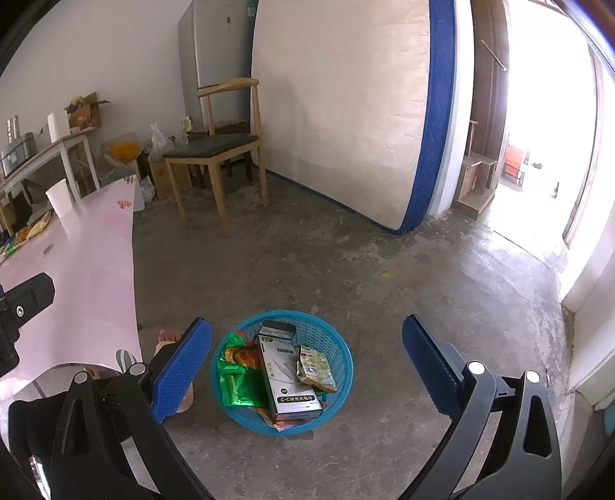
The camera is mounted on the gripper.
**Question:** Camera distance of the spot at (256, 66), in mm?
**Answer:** 1336 millimetres.

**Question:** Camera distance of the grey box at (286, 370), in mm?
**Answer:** 386 millimetres.

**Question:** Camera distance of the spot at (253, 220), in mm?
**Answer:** 1193 millimetres.

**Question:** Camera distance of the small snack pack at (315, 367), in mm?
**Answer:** 402 millimetres.

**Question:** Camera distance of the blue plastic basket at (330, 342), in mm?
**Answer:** 438 millimetres.

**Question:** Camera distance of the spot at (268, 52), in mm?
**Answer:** 1182 millimetres.

